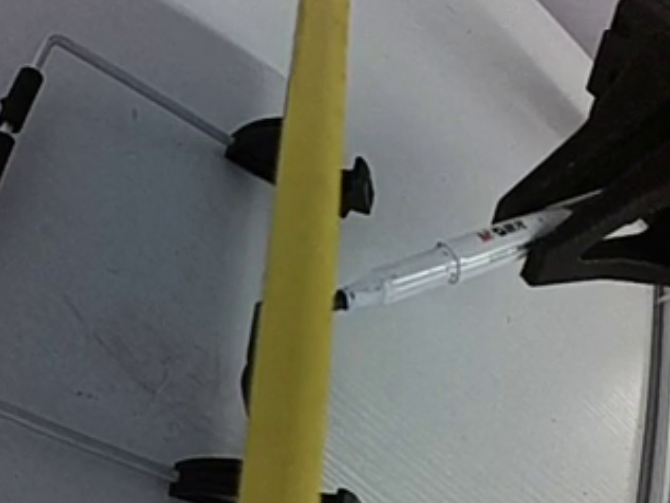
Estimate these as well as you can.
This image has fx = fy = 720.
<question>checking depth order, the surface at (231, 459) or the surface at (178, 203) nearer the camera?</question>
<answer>surface at (231, 459)</answer>
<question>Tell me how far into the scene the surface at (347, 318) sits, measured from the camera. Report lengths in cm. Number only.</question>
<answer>33.2</answer>
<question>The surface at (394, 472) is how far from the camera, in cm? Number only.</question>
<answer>30.9</answer>
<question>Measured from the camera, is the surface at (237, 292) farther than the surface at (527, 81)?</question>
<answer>No</answer>
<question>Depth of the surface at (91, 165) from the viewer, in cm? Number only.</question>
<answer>28.4</answer>
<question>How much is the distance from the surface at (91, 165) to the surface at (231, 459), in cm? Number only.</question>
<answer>13.2</answer>
